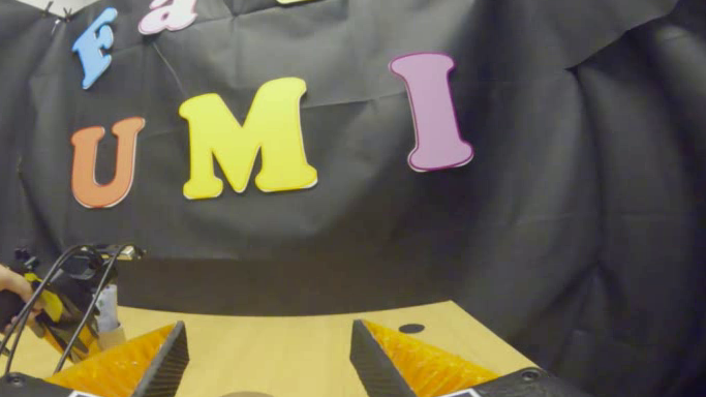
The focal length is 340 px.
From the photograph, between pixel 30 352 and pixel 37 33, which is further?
pixel 37 33

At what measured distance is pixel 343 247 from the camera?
2.501 ft

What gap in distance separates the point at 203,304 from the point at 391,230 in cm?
53.9

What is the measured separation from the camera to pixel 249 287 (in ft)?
2.57

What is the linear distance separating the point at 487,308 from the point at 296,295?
0.48 meters

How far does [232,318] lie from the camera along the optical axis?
2.497 feet

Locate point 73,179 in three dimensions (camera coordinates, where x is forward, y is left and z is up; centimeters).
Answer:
(82.3, 92.5, 6.0)

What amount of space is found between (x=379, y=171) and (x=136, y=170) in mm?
689

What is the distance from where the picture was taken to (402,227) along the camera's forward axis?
749mm

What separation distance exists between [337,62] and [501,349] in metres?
0.81

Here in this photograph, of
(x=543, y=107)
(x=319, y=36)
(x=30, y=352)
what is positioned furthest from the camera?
(x=319, y=36)

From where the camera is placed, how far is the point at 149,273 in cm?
78.5

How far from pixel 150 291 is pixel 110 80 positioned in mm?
829

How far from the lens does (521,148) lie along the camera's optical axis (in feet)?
2.33

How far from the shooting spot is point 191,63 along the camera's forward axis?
819mm

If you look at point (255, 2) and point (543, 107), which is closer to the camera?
point (543, 107)

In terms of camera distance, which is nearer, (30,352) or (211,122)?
(30,352)

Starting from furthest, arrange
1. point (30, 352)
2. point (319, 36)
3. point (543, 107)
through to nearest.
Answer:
1. point (319, 36)
2. point (543, 107)
3. point (30, 352)

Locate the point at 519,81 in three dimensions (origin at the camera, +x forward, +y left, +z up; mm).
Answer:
(705, -437, 311)

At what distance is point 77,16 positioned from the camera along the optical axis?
0.86 m

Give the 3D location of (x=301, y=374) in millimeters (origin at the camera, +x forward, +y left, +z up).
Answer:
(485, 67, -340)

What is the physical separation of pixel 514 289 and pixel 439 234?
264 mm

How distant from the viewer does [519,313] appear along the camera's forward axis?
718 millimetres
